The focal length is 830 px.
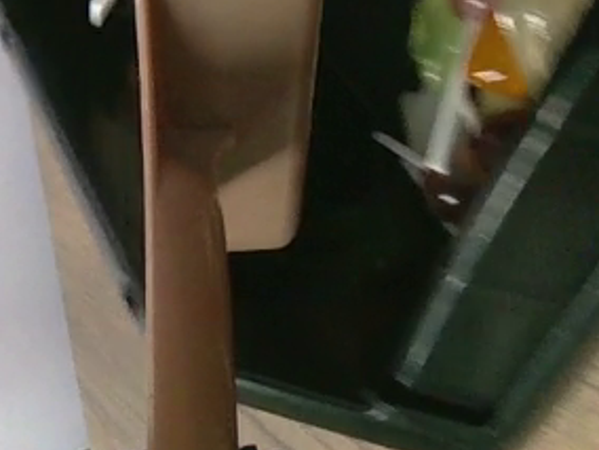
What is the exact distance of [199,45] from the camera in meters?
0.11

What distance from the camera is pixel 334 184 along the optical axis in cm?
19.1

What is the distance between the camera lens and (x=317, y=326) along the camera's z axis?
0.16 metres

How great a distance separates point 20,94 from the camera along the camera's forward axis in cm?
58.9

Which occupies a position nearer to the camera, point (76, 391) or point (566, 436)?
point (566, 436)

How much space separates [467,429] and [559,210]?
0.05 metres

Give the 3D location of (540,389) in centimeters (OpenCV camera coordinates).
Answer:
(3.8, 2.6, 13.9)

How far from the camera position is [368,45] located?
8.02 inches

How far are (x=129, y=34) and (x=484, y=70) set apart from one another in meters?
0.10

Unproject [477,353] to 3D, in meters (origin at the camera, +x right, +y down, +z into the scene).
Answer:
(0.028, 0.021, 0.139)

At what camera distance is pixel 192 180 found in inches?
4.05

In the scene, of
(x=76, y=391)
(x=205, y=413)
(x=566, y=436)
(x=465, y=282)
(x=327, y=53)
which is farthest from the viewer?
(x=76, y=391)

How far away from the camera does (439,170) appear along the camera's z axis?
0.18 meters

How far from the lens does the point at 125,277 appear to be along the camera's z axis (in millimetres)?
162

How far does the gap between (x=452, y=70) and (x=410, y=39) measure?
23 millimetres

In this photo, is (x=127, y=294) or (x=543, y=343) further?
(x=127, y=294)

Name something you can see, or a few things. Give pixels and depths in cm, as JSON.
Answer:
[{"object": "brown scoop", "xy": [195, 330], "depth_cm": 8.8}]

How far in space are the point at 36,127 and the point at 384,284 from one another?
0.46 metres
